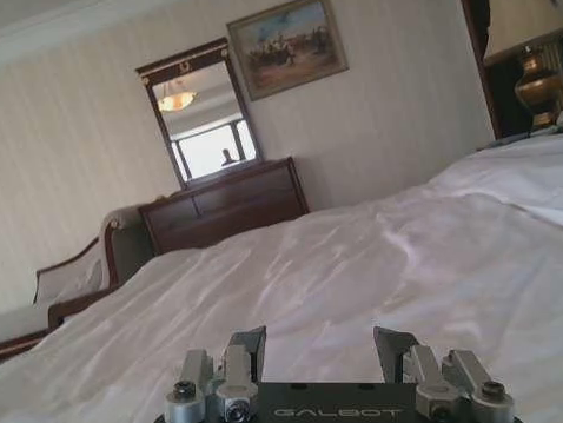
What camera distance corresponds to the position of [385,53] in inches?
140.73

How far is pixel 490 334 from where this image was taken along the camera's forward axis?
1.470 ft

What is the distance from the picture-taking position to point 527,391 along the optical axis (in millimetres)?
350

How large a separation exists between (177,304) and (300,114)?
289.5 cm

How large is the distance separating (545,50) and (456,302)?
232.7cm

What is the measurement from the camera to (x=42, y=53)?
373.1 cm

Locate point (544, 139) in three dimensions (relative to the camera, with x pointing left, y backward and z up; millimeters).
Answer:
(-781, -1345, 213)

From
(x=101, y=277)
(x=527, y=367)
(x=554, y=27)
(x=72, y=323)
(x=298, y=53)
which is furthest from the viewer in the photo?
(x=298, y=53)

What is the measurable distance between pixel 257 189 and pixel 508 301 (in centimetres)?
282.4

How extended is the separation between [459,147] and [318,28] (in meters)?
1.43

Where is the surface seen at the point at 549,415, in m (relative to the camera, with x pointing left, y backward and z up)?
(-0.195, -0.318, -0.148)

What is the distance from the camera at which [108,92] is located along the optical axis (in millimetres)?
3738

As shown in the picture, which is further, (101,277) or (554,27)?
(101,277)

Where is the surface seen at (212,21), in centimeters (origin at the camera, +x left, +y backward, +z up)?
(52.3, -363.5, 144.9)

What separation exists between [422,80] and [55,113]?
289.3 centimetres

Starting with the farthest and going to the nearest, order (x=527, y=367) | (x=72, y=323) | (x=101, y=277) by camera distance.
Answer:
(x=101, y=277) → (x=72, y=323) → (x=527, y=367)

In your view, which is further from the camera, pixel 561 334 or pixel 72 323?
pixel 72 323

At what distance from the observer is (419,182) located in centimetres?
365.1

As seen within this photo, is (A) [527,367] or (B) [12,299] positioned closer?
(A) [527,367]

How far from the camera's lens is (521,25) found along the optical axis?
2183mm

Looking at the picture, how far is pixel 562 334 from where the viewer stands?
1.316ft

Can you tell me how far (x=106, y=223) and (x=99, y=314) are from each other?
2118mm

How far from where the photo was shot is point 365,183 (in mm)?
3694
